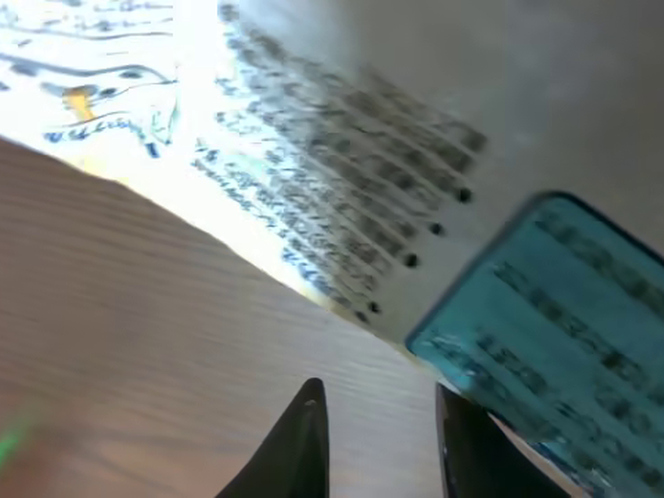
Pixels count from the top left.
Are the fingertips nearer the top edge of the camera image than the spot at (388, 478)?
yes

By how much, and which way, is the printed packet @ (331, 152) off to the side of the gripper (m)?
0.007 to the left

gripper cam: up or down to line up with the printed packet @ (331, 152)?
up

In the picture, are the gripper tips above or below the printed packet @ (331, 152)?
below

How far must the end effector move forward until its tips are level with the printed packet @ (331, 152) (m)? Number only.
0.019

